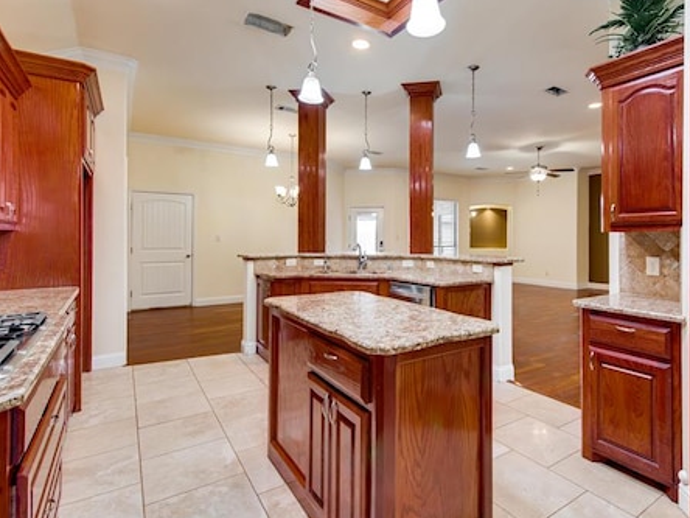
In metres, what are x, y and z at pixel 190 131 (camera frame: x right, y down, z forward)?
(-2.36, -2.02, 6.64)

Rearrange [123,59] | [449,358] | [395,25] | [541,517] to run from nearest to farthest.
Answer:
[449,358] → [541,517] → [395,25] → [123,59]

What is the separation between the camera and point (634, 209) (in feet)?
6.35

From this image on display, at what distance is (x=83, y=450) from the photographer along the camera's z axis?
8.52ft

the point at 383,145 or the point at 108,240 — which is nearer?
the point at 108,240

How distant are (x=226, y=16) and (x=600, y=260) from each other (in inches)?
347

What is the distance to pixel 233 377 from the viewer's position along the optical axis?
3.75 meters

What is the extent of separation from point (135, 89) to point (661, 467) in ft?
18.5

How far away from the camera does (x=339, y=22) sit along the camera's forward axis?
3116mm

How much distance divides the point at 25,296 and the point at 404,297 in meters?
2.57

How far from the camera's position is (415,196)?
428cm

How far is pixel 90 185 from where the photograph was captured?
381 cm

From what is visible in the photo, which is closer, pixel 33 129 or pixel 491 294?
pixel 33 129

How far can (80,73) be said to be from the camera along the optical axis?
115 inches

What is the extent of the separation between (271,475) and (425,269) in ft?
7.92

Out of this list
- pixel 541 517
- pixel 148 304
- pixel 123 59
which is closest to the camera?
pixel 541 517

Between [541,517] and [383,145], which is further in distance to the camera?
[383,145]

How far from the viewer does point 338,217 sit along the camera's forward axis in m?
9.25

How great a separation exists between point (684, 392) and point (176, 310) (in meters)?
6.86

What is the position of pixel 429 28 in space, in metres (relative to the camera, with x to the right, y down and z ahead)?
(0.35, -0.94, 1.57)

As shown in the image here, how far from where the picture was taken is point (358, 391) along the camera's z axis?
1436mm

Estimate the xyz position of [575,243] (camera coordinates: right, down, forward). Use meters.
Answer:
(5.13, -0.35, 8.42)

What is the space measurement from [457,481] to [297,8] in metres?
3.12
